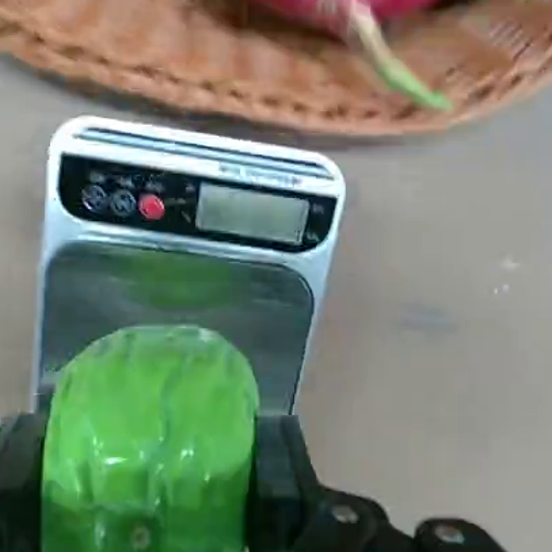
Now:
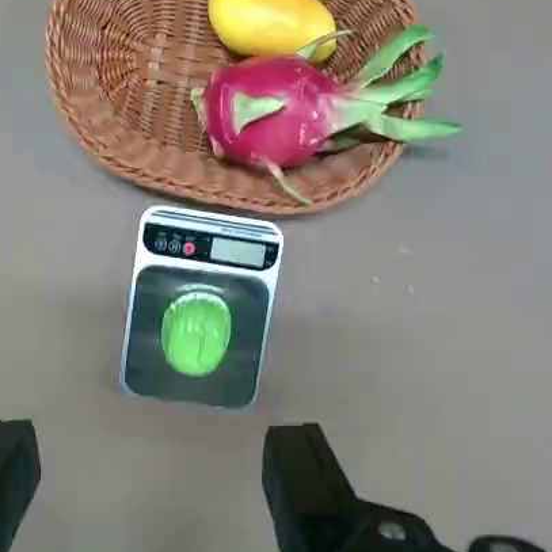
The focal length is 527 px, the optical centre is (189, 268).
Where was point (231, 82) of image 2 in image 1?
out of view
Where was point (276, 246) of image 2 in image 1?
[330, 202]
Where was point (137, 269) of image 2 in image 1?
[49, 244]
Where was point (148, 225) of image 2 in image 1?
[67, 160]
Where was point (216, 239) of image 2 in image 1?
[206, 188]
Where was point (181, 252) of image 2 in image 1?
[135, 215]
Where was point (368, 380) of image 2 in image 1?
[472, 438]
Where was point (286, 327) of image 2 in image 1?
[335, 351]
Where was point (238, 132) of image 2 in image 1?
out of view
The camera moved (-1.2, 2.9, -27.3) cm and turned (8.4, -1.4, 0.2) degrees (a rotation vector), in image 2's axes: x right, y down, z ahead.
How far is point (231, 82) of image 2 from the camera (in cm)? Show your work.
Same point in image 1: out of view, so can't triangulate
Depth ≈ 43.7 cm
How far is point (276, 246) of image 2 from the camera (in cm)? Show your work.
Same point in image 1: (330, 202)
Lens distortion: small
Corrected for the turn = (330, 202) rotated by (-8.4, 1.4, -0.2) degrees = (343, 279)
Disparity in x = 343 - 276 = 67 px
Pixels from centre = 343 - 189 = 154 px
Depth = (focal length × move right - pixels from centre × move ahead) / disparity = (527 × (-1.2) - 154 × (-27.3)) / 67 = (-632.4 - (-4204.2)) / 67 = 3571.8 / 67 = 53.3 cm
